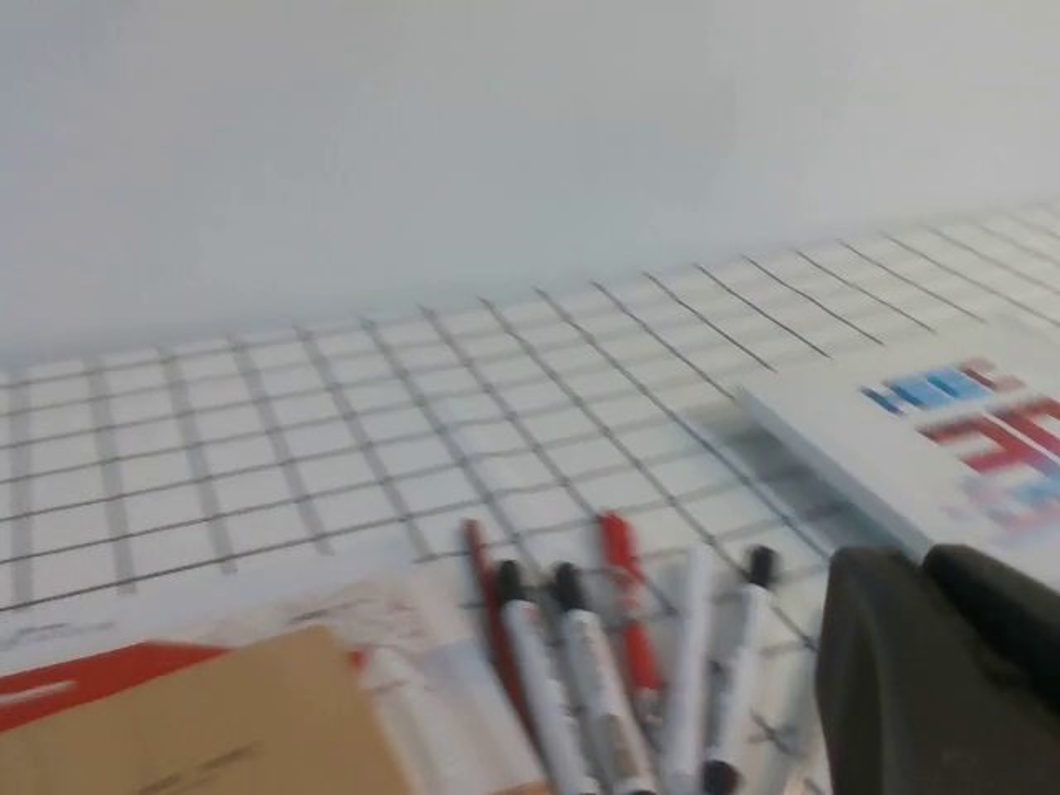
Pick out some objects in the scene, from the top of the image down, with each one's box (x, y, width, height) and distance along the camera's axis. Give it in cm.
1. red pen: [600, 512, 59, 218]; 51.1 cm
2. red pen: [464, 520, 69, 217]; 44.6 cm
3. white marker: [659, 545, 53, 250]; 39.6 cm
4. white marker: [702, 547, 75, 248]; 38.5 cm
5. white marker: [497, 560, 104, 235]; 40.0 cm
6. white marker: [553, 563, 105, 232]; 39.0 cm
7. brown cardboard piece: [0, 628, 411, 167]; 37.4 cm

